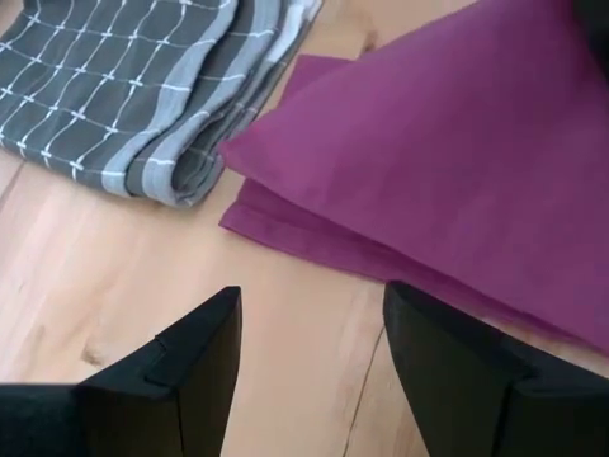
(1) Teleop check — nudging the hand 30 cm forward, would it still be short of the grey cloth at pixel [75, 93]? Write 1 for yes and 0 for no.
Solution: 0
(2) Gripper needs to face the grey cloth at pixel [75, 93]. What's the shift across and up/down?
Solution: Left 14.9 cm, then up 5.0 cm
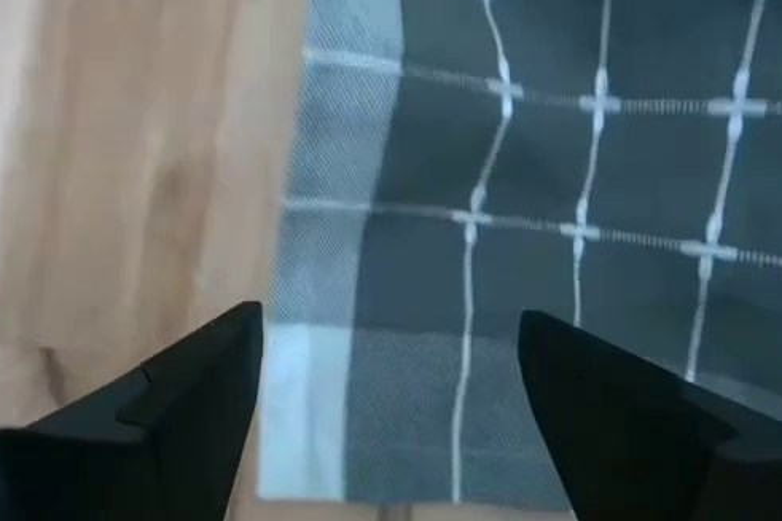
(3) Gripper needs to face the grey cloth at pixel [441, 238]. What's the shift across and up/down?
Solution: Right 1.3 cm, then up 1.1 cm
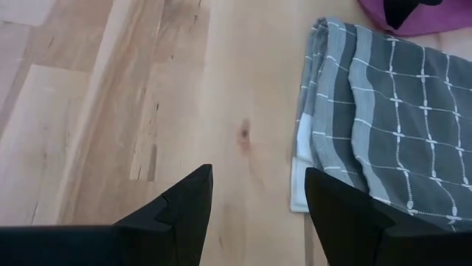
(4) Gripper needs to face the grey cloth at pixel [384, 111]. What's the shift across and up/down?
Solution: Right 11.7 cm, then up 0.2 cm
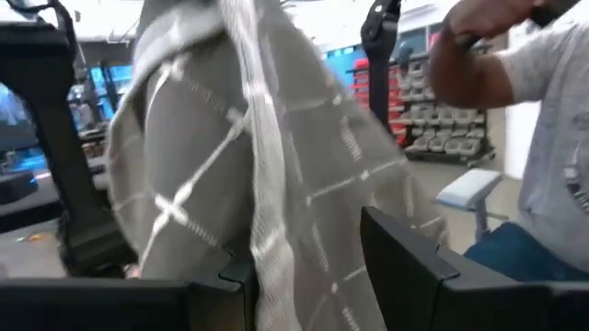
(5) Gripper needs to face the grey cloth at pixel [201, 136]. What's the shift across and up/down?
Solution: Left 4.0 cm, then up 3.3 cm
